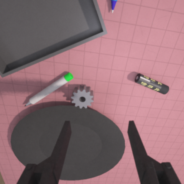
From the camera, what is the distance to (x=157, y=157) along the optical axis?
1.137 ft

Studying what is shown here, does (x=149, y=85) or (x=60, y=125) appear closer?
(x=149, y=85)

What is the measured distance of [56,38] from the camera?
0.20 metres

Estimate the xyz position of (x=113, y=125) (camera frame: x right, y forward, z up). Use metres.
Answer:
(0.046, 0.270, -0.073)

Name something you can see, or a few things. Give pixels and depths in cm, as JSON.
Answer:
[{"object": "battery", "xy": [151, 84], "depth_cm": 21.8}, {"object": "tray", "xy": [35, 30], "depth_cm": 19.7}, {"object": "gear", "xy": [84, 93], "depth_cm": 22.6}, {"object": "marker", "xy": [50, 89], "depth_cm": 23.4}, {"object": "plate", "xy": [85, 144], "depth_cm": 31.7}]

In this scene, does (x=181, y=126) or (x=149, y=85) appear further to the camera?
(x=181, y=126)

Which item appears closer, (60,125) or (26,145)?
(60,125)

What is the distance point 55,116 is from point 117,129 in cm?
13.4

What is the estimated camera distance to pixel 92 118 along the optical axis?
266 mm

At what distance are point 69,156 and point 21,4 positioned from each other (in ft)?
1.09

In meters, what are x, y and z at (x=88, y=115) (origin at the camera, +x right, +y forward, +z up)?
(-0.007, 0.261, -0.050)

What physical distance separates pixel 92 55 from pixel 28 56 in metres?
0.11

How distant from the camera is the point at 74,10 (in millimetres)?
183

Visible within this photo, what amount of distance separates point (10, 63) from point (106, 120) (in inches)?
7.93

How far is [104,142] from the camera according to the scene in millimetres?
309

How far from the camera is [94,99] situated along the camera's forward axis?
0.26 meters

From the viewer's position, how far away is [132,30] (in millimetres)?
194

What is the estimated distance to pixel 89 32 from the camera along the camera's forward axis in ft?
0.64
